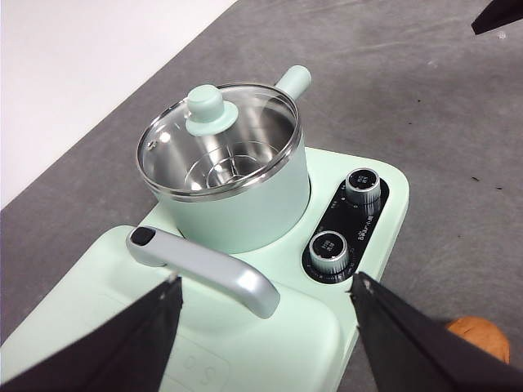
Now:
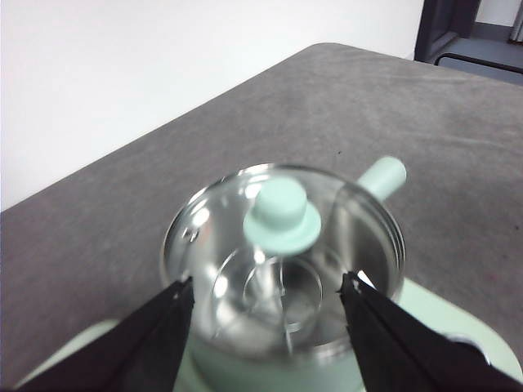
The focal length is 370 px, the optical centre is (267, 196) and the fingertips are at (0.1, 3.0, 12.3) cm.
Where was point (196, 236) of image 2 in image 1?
[157, 143]
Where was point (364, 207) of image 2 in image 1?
[273, 99]
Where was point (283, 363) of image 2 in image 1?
[230, 191]
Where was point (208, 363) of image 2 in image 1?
[190, 218]
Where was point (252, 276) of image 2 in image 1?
[212, 172]
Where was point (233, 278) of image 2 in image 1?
[202, 182]
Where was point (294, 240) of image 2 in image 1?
[221, 124]
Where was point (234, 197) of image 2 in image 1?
[184, 121]
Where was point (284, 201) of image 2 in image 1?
[205, 99]
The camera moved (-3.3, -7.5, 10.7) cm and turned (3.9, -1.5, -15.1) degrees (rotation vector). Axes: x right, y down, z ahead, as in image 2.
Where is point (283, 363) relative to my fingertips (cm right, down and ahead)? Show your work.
Match in image 1: (230, 191)
Lens distortion: small
Without the rotation = (230, 191) rotated by (-3.9, 1.5, 15.1) degrees = (239, 208)
Disparity in y = 208 - 363 = -155 px
Pixels from centre = 208 - 196 = 12 px
Depth = (focal length * move down - pixels from centre * move ahead) / disparity = (370 * (-7.5) - 12 * 10.7) / (-155) = (-2775 - 128.4) / (-155) = -2903.4 / (-155) = 18.7 cm
Right of the camera = (x - centre x) * depth / focal length = (283 - 267) * 18.7 / 370 = 0.8 cm
Down from the camera = (y - centre y) * depth / focal length = (363 - 196) * 18.7 / 370 = 8.4 cm
From the fingertips = (right, down, depth) - fingertips = (0.8, 8.4, 18.7) - (0.1, 3.0, 12.3) = (0.7, 5.4, 6.4) cm
Between the fingers? no
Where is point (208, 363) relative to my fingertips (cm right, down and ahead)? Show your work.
Match in image 1: (190, 218)
Lens distortion: small
Without the rotation = (190, 218) rotated by (-3.9, 1.5, 15.1) degrees = (193, 223)
Disparity in y = 223 - 363 = -140 px
Pixels from centre = 223 - 196 = 27 px
Depth = (focal length * move down - pixels from centre * move ahead) / disparity = (370 * (-7.5) - 27 * 10.7) / (-140) = (-2775 - 288.9) / (-140) = -3063.9 / (-140) = 21.9 cm
Right of the camera = (x - centre x) * depth / focal length = (208 - 267) * 21.9 / 370 = -3.5 cm
Down from the camera = (y - centre y) * depth / focal length = (363 - 196) * 21.9 / 370 = 9.9 cm
From the fingertips = (right, down, depth) - fingertips = (-3.5, 9.9, 21.9) - (0.1, 3.0, 12.3) = (-3.6, 6.9, 9.6) cm
Between the fingers? no
